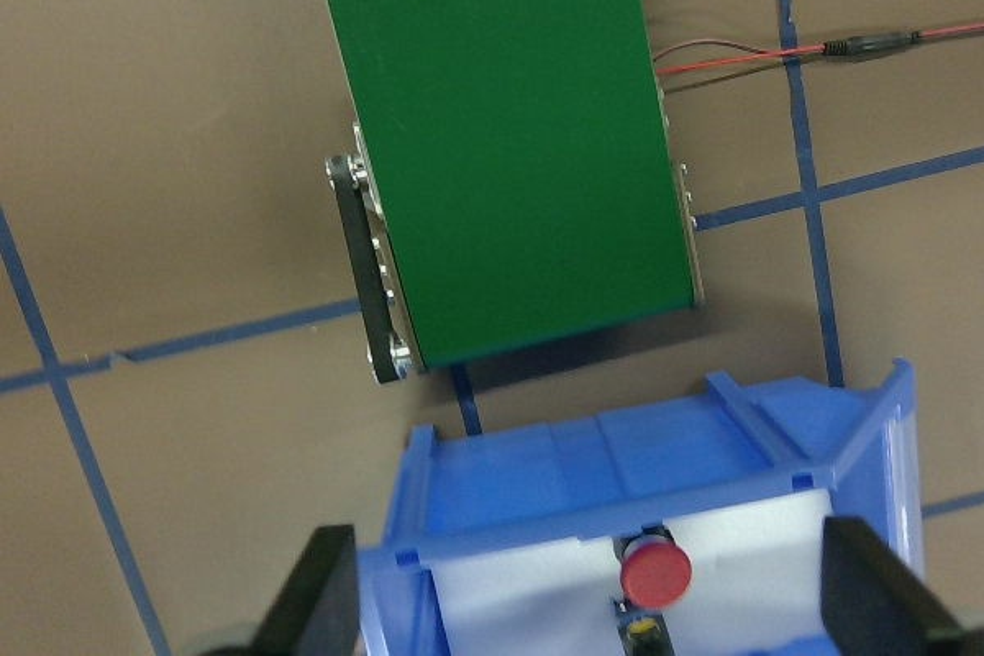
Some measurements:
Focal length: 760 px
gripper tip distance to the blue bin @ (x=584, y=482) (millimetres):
247
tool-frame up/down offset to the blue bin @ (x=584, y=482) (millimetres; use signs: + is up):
-84
